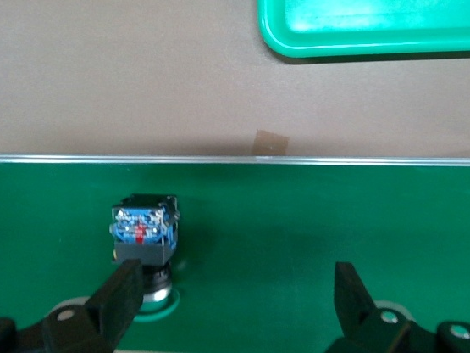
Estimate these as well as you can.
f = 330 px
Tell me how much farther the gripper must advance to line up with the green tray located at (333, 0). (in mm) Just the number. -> 122
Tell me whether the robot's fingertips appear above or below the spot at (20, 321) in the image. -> above
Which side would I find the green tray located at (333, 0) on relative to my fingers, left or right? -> right
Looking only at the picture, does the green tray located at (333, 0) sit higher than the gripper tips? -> yes
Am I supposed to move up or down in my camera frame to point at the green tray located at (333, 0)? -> up
